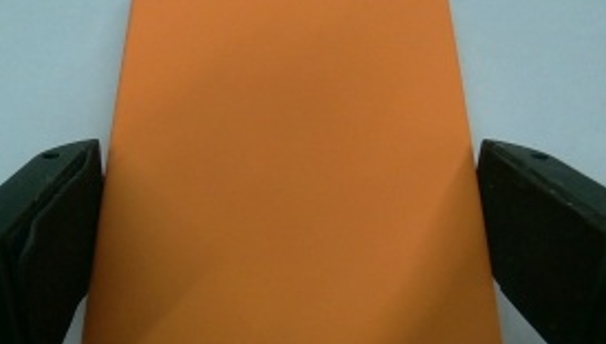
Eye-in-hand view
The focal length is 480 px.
Can you tell how far the surface at (31, 51) is from the camera?
Answer: I'd estimate 4.6 inches.
In this picture, how far from the camera is the surface at (309, 43)?
Answer: The depth is 3.9 inches.
Does the surface at (527, 91) or the surface at (76, 201) sit farther from the camera?
Answer: The surface at (527, 91) is the more distant one.
what depth is the surface at (492, 234) at
Answer: 3.6 inches, roughly.
how far away is the surface at (58, 111) from the camera in this shot
Answer: Its depth is about 4.4 inches.
